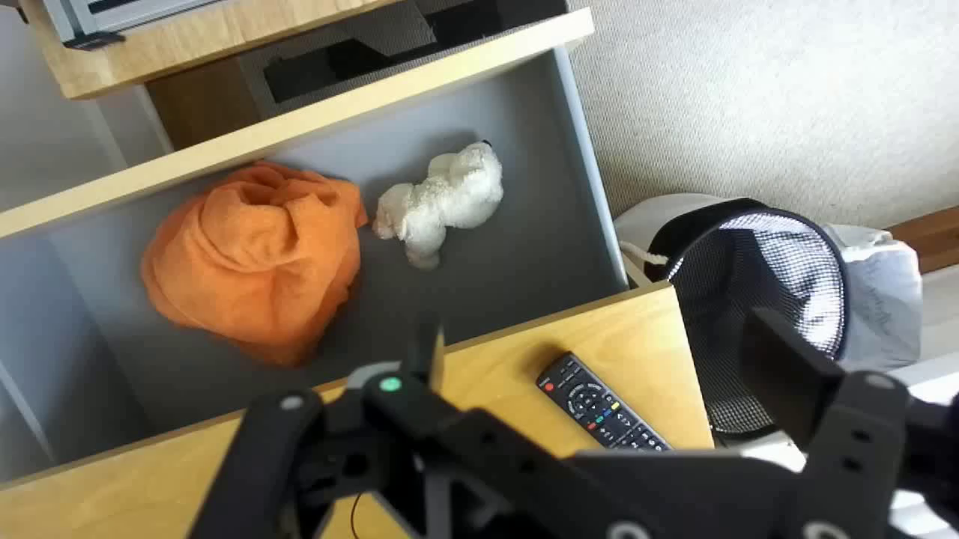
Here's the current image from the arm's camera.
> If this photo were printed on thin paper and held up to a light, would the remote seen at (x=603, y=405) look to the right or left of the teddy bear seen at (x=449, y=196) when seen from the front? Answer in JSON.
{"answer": "right"}
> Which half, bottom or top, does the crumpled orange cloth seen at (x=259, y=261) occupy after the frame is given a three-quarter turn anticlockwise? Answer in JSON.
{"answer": "top"}
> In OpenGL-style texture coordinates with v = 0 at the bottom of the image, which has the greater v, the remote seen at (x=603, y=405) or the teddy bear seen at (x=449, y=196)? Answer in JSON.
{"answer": "the teddy bear"}
